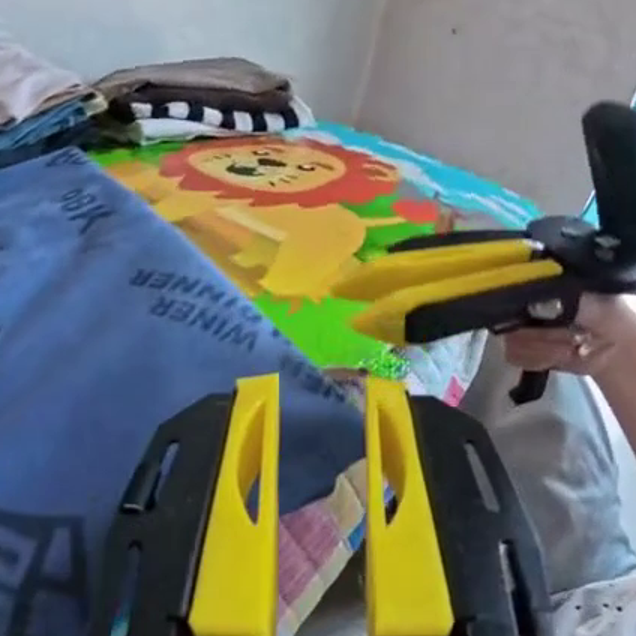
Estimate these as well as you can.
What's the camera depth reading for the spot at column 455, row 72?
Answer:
57.2 inches
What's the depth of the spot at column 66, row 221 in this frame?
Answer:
14.5 inches
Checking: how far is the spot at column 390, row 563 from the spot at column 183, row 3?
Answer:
51.1 inches
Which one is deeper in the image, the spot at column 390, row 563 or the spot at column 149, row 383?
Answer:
the spot at column 149, row 383
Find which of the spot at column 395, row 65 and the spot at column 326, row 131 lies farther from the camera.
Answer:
the spot at column 395, row 65
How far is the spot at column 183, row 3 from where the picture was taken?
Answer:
36.9 inches
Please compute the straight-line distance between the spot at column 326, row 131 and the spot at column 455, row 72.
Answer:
35.9 inches
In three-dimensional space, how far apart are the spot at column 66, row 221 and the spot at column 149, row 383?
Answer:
9.9 inches
